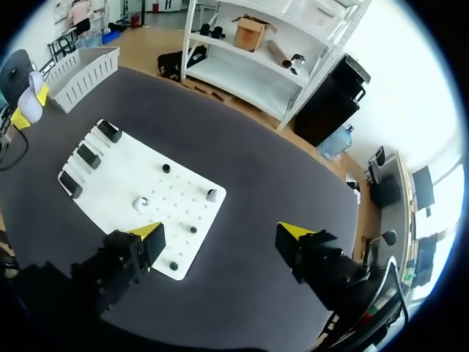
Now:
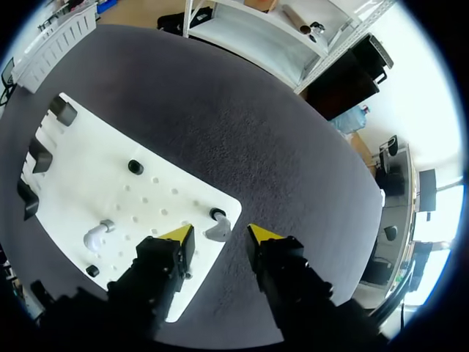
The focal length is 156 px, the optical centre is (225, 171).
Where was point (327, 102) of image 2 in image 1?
[314, 128]
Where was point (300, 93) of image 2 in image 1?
[287, 124]
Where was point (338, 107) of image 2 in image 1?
[324, 131]
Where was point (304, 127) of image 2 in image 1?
[269, 146]
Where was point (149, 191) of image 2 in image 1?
[174, 182]
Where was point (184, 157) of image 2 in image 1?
[193, 165]
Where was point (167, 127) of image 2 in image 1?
[183, 148]
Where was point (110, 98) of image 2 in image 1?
[144, 128]
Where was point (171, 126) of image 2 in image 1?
[185, 148]
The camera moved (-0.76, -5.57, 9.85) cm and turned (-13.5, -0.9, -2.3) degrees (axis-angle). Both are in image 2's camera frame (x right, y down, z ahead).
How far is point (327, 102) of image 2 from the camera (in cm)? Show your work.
In image 1: (314, 128)
Lens distortion: too large to triangulate
Estimated depth ≈ 108.4 cm
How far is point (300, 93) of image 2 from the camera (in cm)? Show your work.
In image 1: (287, 124)
Lens distortion: too large to triangulate
Estimated depth ≈ 121.9 cm
